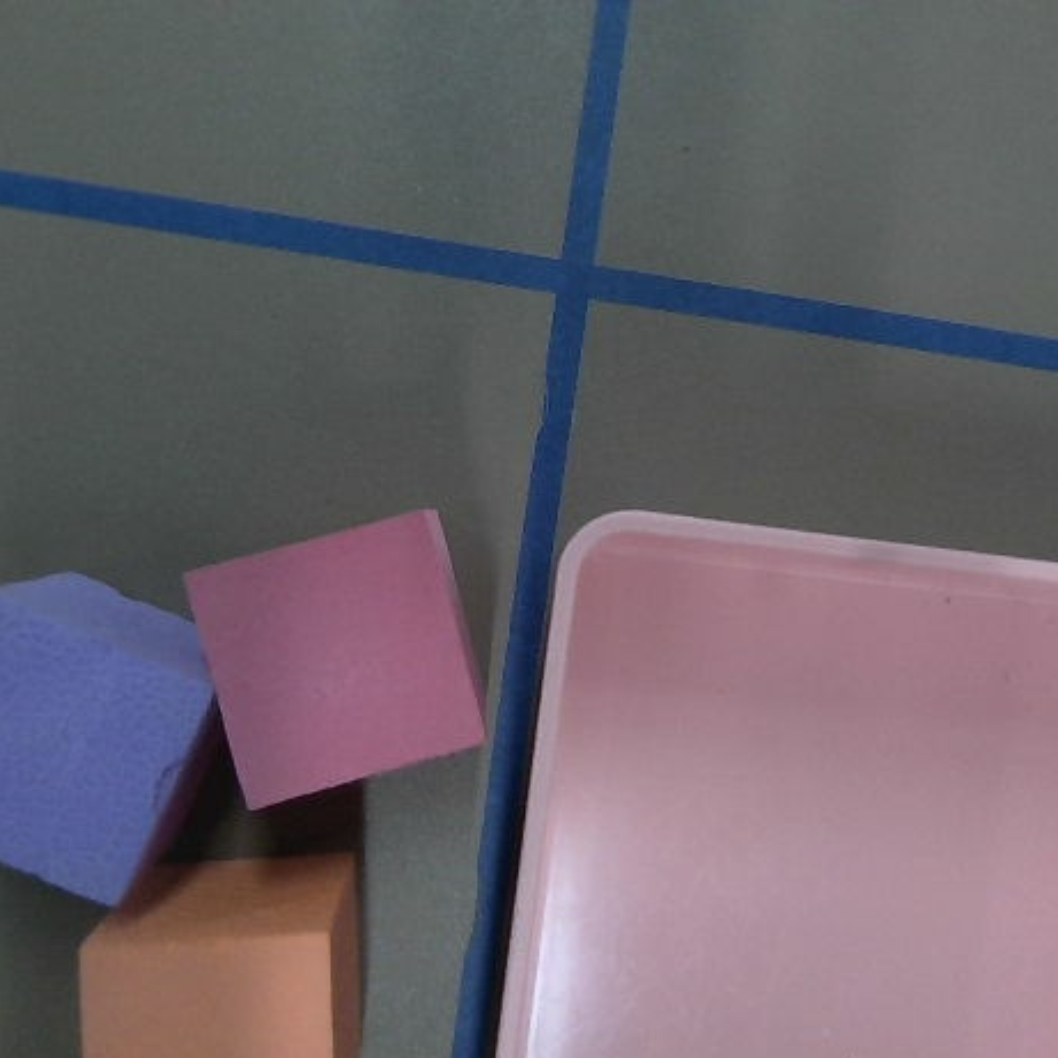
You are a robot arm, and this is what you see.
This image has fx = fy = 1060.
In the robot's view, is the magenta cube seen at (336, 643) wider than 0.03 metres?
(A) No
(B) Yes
B
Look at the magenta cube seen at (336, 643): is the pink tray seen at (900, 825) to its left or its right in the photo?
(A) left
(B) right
B
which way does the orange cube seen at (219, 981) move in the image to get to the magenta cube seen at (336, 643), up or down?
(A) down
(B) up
B
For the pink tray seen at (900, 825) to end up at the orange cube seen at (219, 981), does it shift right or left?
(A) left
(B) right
A
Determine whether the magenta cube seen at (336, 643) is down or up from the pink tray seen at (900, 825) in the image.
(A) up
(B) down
A
